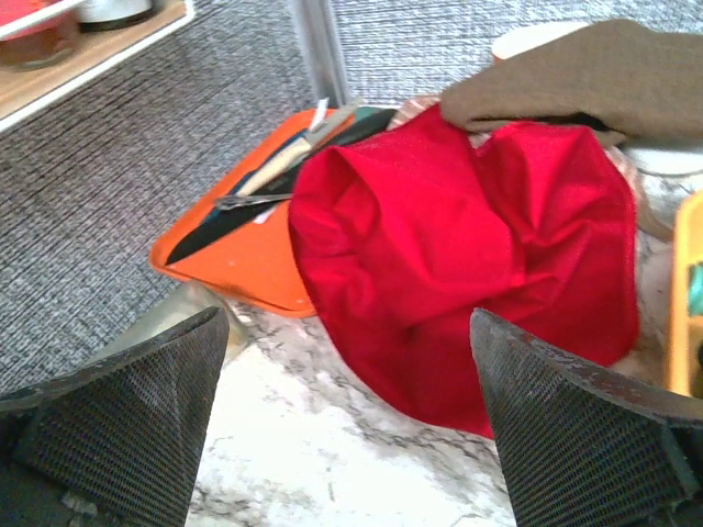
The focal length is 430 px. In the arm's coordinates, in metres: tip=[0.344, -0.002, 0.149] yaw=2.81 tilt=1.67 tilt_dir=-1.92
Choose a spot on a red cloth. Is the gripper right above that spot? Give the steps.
Red cloth: pixel (419, 227)
Going straight down, the gripper lands at: (390, 469)
Gap right in the image ≈ 0.037 m
Gap up in the image ≈ 0.127 m
Image right, in the arm's axes = (cos(yaw), sin(yaw)) = (cos(2.81), sin(2.81)) = (-0.946, 0.326)
Image up, in the arm's axes = (-sin(yaw), cos(yaw)) = (-0.326, -0.946)
Move = gap right × image right + gap up × image up = 0.037 × (-0.946, 0.326) + 0.127 × (-0.326, -0.946) = (-0.076, -0.108) m
Goal = tip + move = (0.344, -0.002) + (-0.076, -0.108) = (0.268, -0.110) m
Distance to move = √((-0.076)² + (-0.108)²) = 0.132 m
Lined up (within 0.02 m)? 0.132 ≥ 0.02, so no
